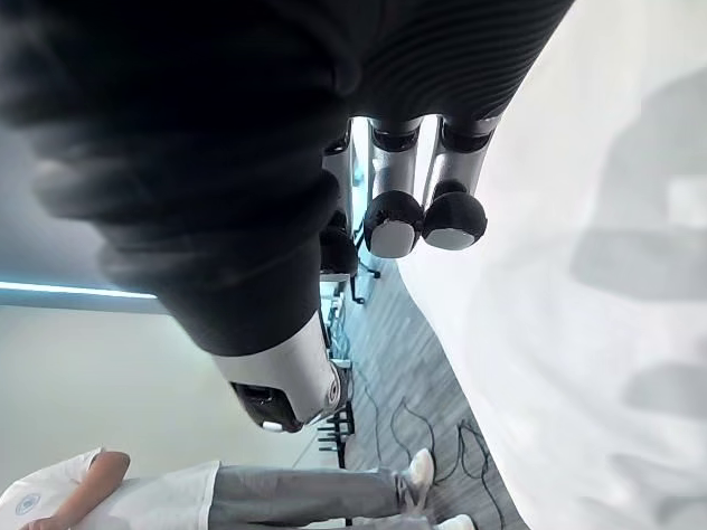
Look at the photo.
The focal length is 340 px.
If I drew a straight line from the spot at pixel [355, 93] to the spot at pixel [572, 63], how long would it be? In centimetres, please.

14.0 centimetres

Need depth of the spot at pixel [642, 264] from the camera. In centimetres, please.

14.1 centimetres

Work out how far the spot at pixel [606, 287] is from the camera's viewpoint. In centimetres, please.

15.8 centimetres

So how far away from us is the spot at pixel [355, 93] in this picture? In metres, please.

0.075 metres

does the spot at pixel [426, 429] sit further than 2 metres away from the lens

no

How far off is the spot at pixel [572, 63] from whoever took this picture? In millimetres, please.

159 millimetres

